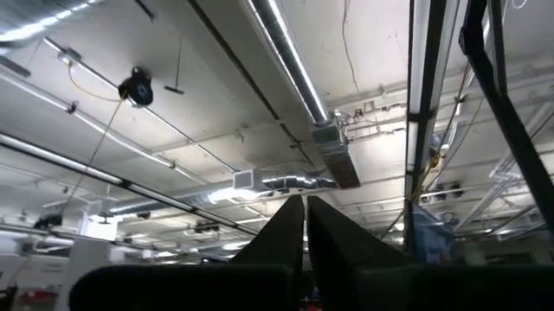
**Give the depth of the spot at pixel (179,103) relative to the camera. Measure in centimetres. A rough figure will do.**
approximately 284 cm

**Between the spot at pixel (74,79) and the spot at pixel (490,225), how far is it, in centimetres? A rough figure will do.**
approximately 596 cm

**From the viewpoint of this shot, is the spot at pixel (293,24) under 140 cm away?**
no

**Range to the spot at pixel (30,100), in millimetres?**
approximately 2581 mm

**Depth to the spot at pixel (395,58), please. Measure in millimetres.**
approximately 2371 mm

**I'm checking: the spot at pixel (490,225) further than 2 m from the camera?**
yes

